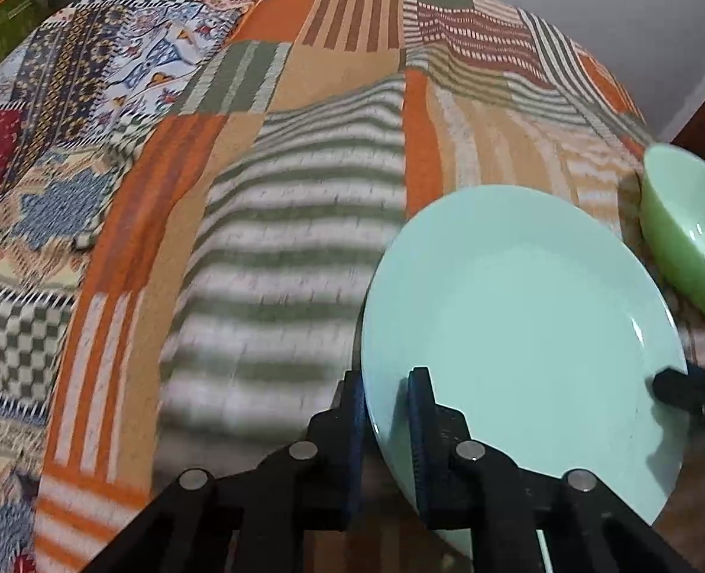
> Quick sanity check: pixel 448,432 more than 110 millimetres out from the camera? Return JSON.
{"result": false}
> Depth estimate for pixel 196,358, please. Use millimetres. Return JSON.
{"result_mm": 134}
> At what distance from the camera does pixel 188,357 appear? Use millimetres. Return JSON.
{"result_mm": 134}
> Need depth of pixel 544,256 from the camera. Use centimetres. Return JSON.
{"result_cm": 15.6}
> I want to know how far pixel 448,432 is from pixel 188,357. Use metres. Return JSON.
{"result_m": 0.103}
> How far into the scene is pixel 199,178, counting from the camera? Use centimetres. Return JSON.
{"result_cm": 23.9}
